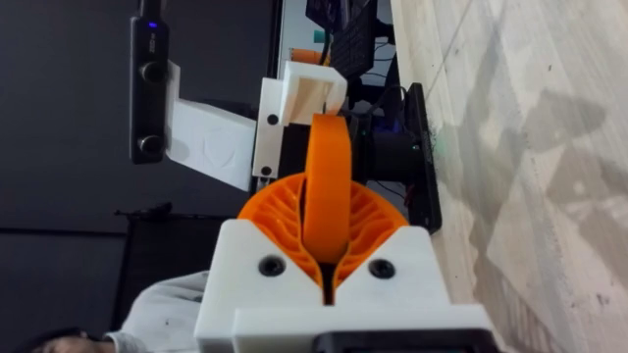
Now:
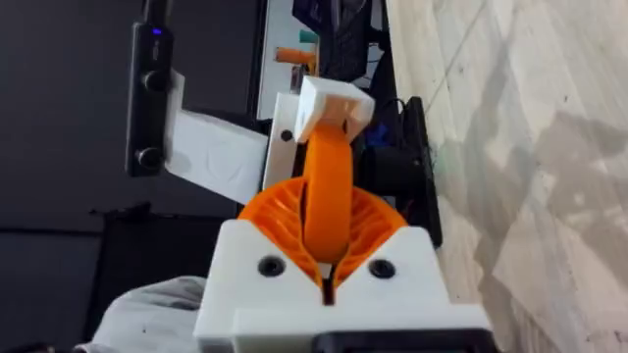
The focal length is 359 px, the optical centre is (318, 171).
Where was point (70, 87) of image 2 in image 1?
[94, 94]
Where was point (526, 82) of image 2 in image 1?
[515, 59]
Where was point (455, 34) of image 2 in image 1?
[451, 18]
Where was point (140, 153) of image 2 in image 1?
[142, 141]
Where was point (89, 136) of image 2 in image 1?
[114, 141]
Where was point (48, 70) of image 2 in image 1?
[74, 78]
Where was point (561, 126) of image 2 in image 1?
[548, 103]
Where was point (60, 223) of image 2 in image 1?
[88, 224]
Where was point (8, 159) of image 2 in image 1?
[39, 164]
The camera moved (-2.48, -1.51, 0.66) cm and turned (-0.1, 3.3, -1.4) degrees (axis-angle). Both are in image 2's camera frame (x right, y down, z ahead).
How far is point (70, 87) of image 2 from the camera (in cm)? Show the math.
Match in image 1: (94, 94)
Lens distortion: small
Corrected for the turn = (94, 94) rotated by (0.1, -3.3, 1.4) degrees = (66, 84)
Shift in x = 66 - 70 = -4 px, too small to triangulate
Estimated depth ≈ 226.2 cm
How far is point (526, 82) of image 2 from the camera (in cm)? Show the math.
Match in image 1: (515, 59)
Lens distortion: small
Corrected for the turn = (515, 59) rotated by (0.1, -3.3, 1.4) degrees = (492, 66)
Shift in x = 492 - 526 = -34 px
Pixels from centre = 492 - 318 = 174 px
Depth = (focal length × move right - pixels from centre × move ahead) / shift = (359 × (-2.48) - 174 × 0.66) / (-34) = (-890.32 - 114.84) / (-34) = -1005.16 / (-34) = 29.6 cm
